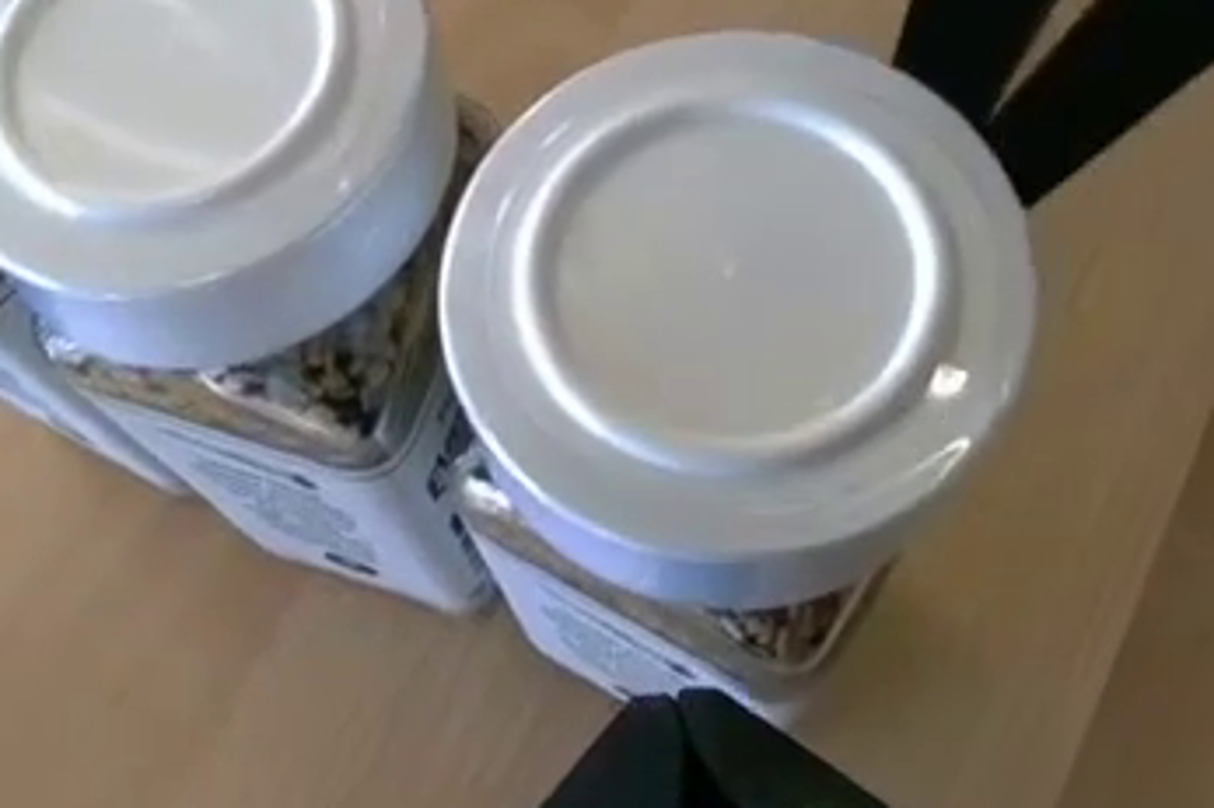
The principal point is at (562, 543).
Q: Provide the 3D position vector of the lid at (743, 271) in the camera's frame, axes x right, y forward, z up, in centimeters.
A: (1.3, 8.2, 2.0)
